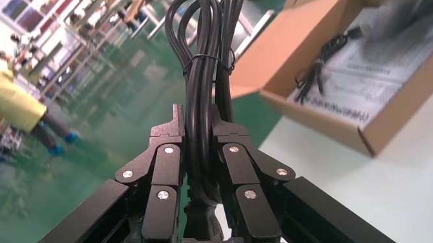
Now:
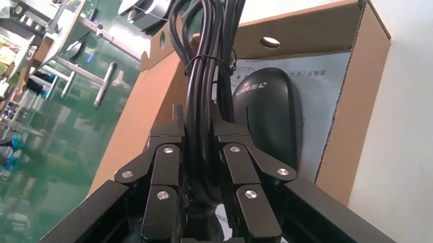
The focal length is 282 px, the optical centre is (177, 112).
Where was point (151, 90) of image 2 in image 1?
[305, 16]
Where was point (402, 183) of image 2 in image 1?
out of view
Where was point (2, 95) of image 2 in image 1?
[93, 24]
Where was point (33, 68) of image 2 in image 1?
[145, 2]
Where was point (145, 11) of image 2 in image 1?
out of view
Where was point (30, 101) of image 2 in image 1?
[114, 36]
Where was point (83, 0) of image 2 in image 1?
out of view
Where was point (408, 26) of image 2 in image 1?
out of view
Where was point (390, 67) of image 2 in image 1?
out of view
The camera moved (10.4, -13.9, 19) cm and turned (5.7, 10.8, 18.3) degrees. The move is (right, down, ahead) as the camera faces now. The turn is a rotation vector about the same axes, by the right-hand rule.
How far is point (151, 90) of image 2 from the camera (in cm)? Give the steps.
In image 1: (305, 16)
Lens distortion: small
Without the rotation = (305, 16) rotated by (-5.7, -10.8, -18.3) degrees = (215, 26)
Parallax in x = 215 - 151 = 64 px
Pixels from centre = 215 - 177 = 38 px
Depth = (focal length × move right - pixels from centre × move ahead) / parallax = (282 × 10.4 - 38 × 19) / 64 = (2932.8 - 722) / 64 = 2210.8 / 64 = 34.5 cm
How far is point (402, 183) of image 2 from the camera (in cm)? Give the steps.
In image 1: out of view, so can't triangulate
Depth by eye ≈ 14.7 cm
